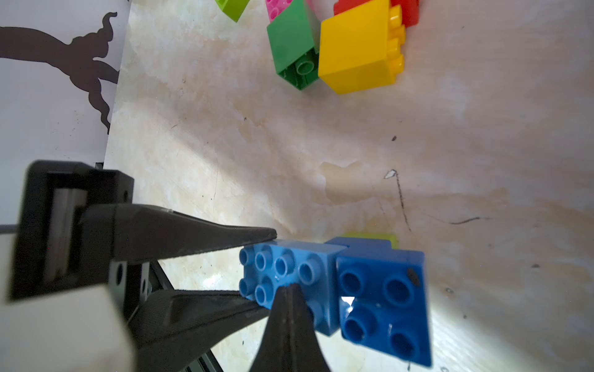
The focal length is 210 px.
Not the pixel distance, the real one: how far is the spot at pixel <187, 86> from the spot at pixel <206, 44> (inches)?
Estimated: 2.2 inches.
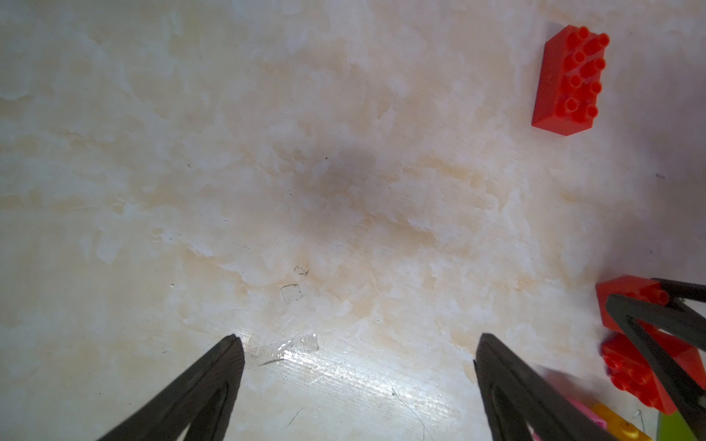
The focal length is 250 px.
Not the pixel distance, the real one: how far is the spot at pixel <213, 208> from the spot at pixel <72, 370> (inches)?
Estimated: 5.0 inches.
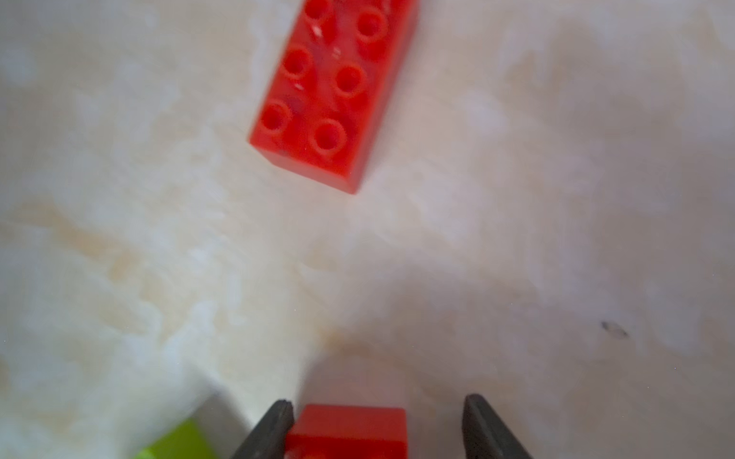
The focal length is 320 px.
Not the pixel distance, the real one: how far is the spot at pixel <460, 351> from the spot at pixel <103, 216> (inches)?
Estimated: 5.1 inches.
